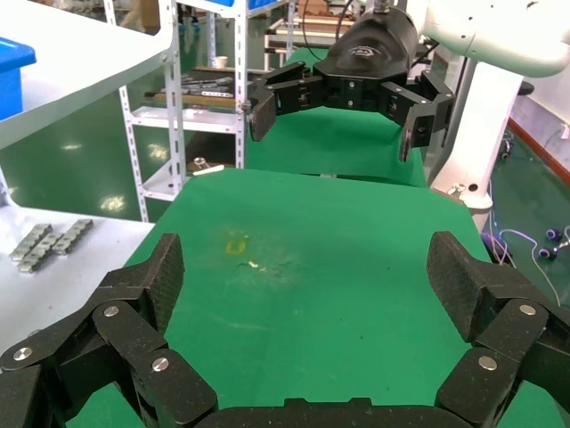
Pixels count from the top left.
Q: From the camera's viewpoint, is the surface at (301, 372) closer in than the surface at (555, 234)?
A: Yes.
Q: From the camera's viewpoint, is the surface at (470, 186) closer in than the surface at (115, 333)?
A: No.
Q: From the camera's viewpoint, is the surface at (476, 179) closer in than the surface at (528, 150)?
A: Yes.
